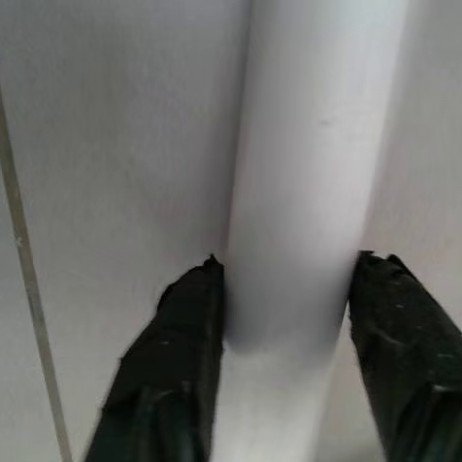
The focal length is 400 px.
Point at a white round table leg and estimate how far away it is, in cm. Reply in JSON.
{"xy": [313, 126], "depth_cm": 7.4}
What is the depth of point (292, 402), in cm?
9.7
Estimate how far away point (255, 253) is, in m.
0.085
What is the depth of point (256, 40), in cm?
7.8
